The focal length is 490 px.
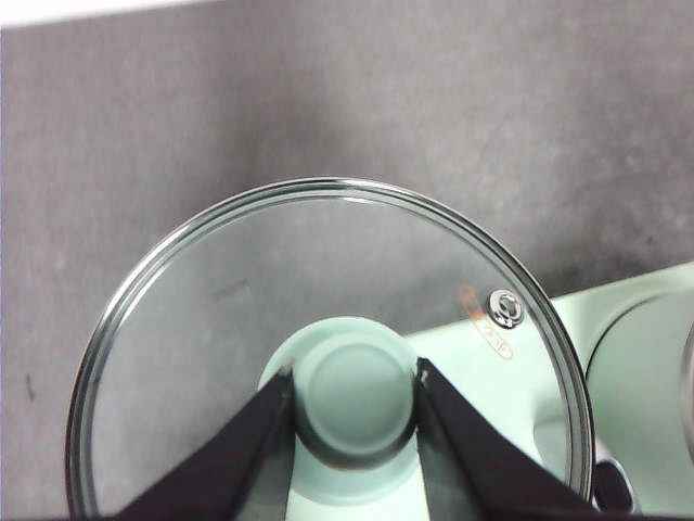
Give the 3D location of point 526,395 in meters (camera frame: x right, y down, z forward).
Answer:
(0.080, 0.063, 0.230)

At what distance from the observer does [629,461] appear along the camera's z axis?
253mm

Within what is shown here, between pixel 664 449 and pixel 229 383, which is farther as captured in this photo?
pixel 664 449

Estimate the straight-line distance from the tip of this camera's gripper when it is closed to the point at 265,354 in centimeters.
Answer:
6.1

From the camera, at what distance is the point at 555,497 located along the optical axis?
0.069 m

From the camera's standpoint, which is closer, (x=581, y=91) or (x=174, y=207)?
(x=174, y=207)

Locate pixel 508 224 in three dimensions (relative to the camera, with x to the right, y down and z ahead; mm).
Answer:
(119, -29, 384)

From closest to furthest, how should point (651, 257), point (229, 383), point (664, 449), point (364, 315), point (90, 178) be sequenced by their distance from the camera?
point (229, 383) < point (364, 315) < point (664, 449) < point (90, 178) < point (651, 257)

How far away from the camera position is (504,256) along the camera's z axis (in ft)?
0.569

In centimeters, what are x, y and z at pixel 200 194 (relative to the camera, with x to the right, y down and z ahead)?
(-11.3, -4.8, 36.1)

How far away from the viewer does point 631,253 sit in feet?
1.278

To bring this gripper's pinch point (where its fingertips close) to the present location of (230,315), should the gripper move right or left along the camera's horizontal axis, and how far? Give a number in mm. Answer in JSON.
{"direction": "left", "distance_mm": 45}

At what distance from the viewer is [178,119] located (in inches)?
14.76

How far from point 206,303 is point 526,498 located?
126 mm

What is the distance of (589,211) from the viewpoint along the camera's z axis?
395 millimetres

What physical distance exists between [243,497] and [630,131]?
448 millimetres

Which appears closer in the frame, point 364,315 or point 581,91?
point 364,315

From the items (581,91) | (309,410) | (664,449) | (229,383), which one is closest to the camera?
(309,410)

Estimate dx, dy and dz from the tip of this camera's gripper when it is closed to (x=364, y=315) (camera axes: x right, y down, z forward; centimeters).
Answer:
(0.3, -0.8, 6.9)

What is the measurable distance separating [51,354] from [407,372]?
0.296 m

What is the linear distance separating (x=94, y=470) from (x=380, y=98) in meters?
0.336

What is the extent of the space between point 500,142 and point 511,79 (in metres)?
0.062

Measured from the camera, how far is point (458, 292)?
17.7 centimetres

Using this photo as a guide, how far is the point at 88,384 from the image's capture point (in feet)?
0.479

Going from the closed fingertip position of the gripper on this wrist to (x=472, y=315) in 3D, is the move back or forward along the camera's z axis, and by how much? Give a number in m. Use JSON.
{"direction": "forward", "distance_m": 0.048}

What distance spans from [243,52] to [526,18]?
250 mm

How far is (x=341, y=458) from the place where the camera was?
107mm
